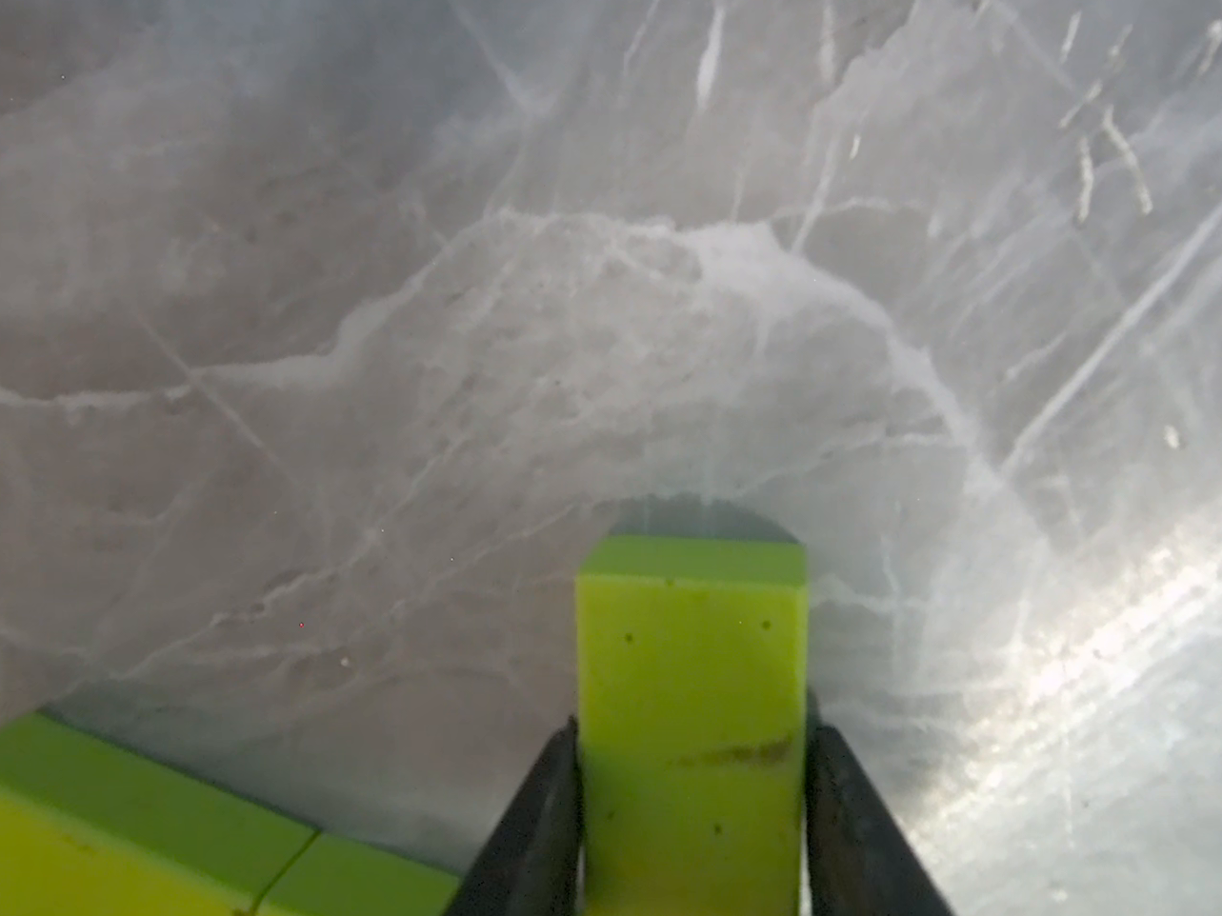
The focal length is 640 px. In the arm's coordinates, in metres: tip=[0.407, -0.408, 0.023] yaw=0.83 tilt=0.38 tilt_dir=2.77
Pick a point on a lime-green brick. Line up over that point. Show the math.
Lime-green brick: pixel (690, 632)
Spot straight below the gripper: (697, 765)
Offset right in the image ≈ 0.000 m
Offset up in the image ≈ 0.025 m
Image right, in the arm's axes = (cos(yaw), sin(yaw)) = (cos(0.83), sin(0.83)) = (0.675, 0.738)
Image up, in the arm's axes = (-sin(yaw), cos(yaw)) = (-0.738, 0.675)
Move = offset right × image right + offset up × image up = 0.000 × (0.675, 0.738) + 0.025 × (-0.738, 0.675) = (-0.018, 0.017) m
New position = tip + move = (0.407, -0.408) + (-0.018, 0.017) = (0.389, -0.391) m
Distance to move = √((-0.018)² + 0.017²) = 0.025 m
Lined up before moving (within 0.02 m)? 0.025 ≥ 0.02, so no
